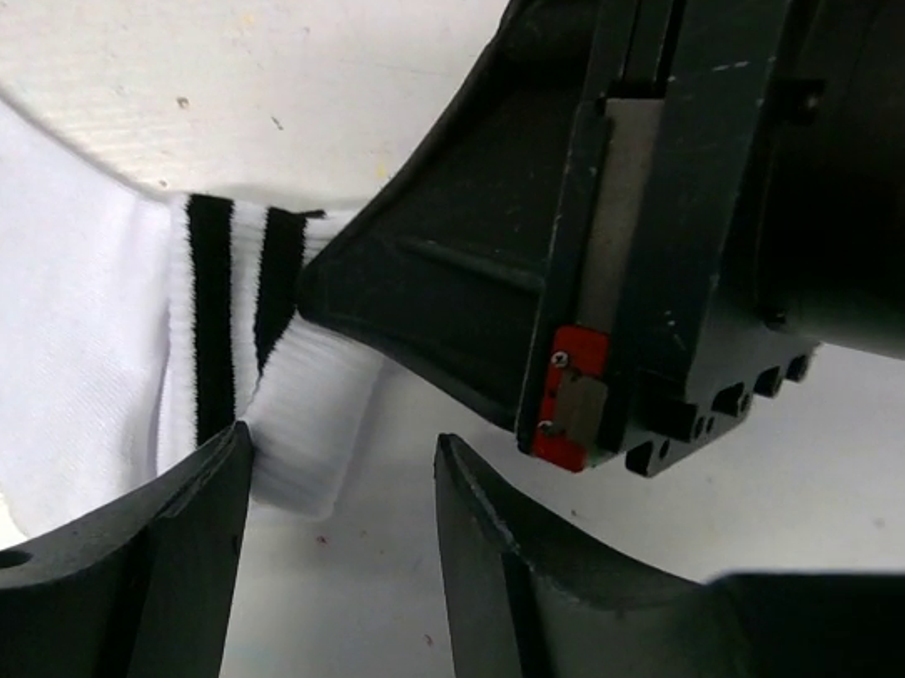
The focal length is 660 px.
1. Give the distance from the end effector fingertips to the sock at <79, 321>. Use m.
Close to 0.081m.
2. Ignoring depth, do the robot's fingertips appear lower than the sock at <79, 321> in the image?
Yes.
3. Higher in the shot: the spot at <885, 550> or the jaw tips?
In the shot, the jaw tips appear higher than the spot at <885, 550>.
